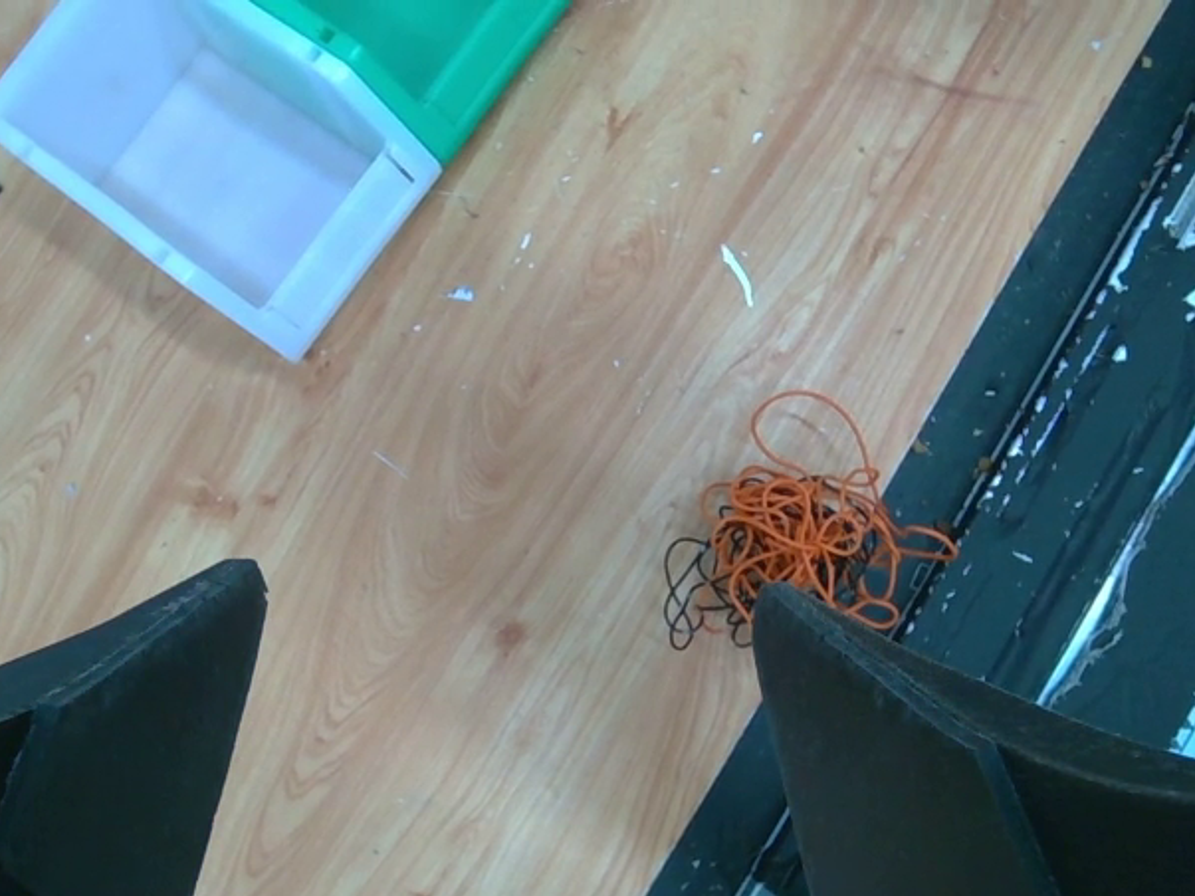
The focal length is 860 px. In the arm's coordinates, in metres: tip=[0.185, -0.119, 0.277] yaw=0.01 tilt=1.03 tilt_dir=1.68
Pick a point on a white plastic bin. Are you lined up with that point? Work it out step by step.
White plastic bin: at (169, 104)
Going straight down, the gripper lands at: (598, 605)
Error right in the image ~ -0.234 m
Error up in the image ~ 0.267 m
Image right, in the arm's axes = (cos(yaw), sin(yaw)) = (cos(0.01), sin(0.01)) = (1.000, 0.010)
Image up, in the arm's axes = (-sin(yaw), cos(yaw)) = (-0.010, 1.000)
Move = error right * image right + error up * image up = -0.234 * (1.000, 0.010) + 0.267 * (-0.010, 1.000) = (-0.237, 0.265) m
Goal = tip + move = (0.185, -0.119) + (-0.237, 0.265) = (-0.052, 0.146) m
Length of the move = sqrt((-0.237)**2 + 0.265**2) = 0.356 m
Lined up (within 0.02 m)? 0.356 >= 0.02, so no
